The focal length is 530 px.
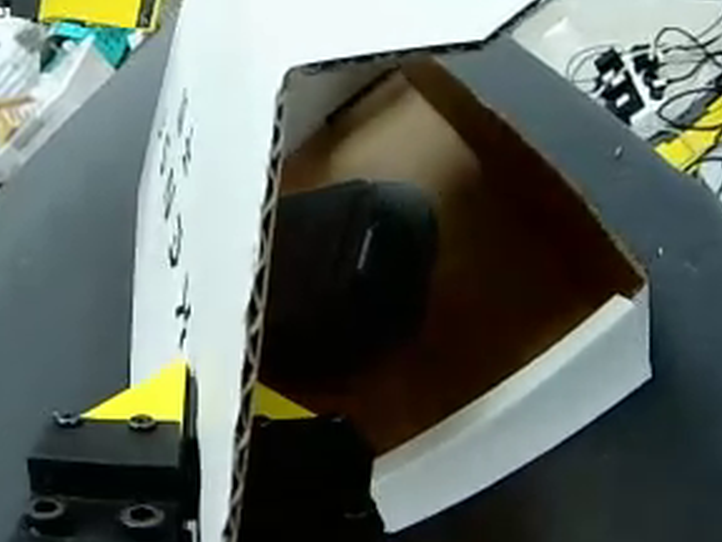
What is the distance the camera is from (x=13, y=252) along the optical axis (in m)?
0.45

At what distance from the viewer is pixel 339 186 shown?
0.22 metres

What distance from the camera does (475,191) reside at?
0.18 meters

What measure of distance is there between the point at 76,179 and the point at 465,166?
1.351 feet

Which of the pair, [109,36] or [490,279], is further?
[109,36]

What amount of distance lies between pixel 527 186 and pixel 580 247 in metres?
0.03

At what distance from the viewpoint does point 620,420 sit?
114mm

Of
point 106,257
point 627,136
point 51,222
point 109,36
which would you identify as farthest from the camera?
point 109,36

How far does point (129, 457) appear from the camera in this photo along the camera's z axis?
7.2cm

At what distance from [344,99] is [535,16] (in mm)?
1430

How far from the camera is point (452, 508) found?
12.6 cm

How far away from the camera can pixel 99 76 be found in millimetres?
1235

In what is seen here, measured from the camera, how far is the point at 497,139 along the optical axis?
0.18m

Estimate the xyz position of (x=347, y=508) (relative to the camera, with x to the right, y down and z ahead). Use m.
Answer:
(0.000, 0.036, 0.076)

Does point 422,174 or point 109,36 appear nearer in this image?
point 422,174

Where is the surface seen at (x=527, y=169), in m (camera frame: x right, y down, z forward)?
(0.056, -0.031, 0.168)

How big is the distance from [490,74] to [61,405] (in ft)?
0.88

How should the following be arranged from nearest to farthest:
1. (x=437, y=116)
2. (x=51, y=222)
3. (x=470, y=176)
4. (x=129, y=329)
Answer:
(x=470, y=176), (x=437, y=116), (x=129, y=329), (x=51, y=222)

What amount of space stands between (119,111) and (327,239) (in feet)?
1.34

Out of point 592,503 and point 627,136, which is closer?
point 592,503

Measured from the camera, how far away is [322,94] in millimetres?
255

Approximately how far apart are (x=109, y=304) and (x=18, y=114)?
1141 millimetres

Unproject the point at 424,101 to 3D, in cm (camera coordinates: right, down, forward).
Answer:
(3.1, -7.3, 22.6)
